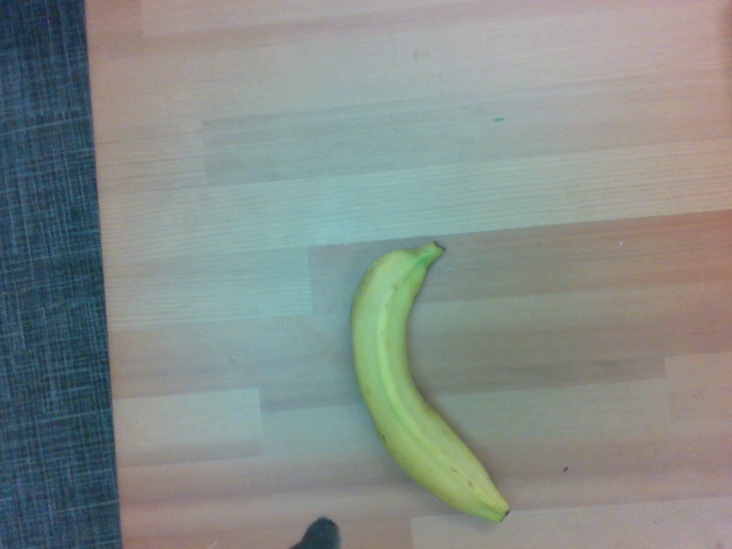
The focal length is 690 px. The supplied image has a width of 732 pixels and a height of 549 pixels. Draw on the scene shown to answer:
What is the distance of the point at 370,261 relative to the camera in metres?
0.441

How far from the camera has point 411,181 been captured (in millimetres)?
441

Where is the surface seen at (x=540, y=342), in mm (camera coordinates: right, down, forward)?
(107, 47, 434)

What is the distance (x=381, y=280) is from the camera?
1.332 ft

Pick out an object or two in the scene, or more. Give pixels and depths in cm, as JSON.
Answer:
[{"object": "banana", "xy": [406, 383], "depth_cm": 40.7}]

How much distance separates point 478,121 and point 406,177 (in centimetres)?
5.7

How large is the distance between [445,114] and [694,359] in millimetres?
215

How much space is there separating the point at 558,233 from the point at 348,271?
0.134m

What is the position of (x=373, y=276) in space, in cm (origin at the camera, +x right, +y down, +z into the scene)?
(0.3, 0.5, 40.9)

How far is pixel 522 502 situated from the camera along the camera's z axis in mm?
428

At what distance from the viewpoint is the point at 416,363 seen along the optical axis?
1.433 feet

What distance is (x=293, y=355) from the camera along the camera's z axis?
44.1 centimetres

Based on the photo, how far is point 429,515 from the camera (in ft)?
1.415

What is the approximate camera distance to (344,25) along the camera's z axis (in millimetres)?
447

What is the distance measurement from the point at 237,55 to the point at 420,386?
24.2cm
